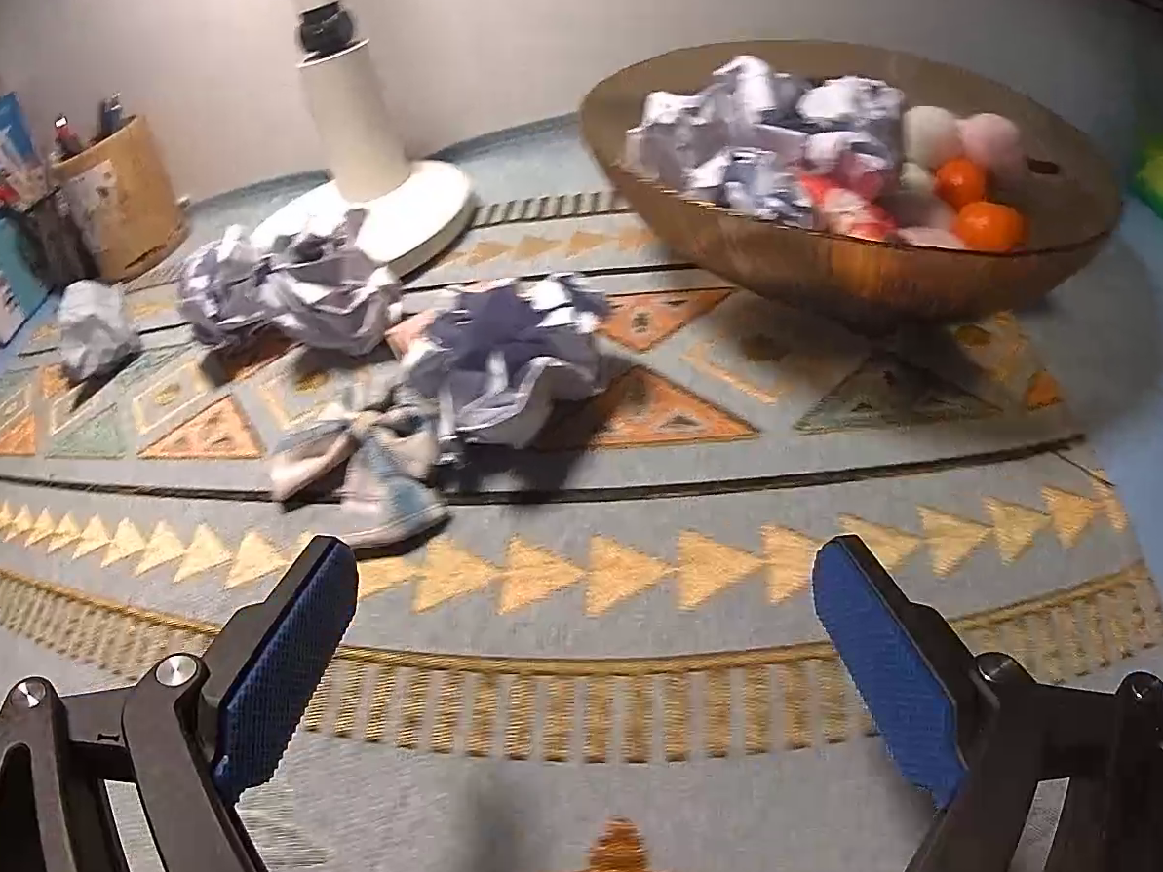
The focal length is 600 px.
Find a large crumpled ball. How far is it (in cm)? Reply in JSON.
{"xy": [516, 357], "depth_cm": 20.0}
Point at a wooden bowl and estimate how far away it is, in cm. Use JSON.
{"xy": [858, 260], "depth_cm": 16.8}
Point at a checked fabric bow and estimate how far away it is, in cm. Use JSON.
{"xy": [368, 459], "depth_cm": 20.4}
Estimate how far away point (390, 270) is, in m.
0.30
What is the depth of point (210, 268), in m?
0.25
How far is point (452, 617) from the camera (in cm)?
17.1
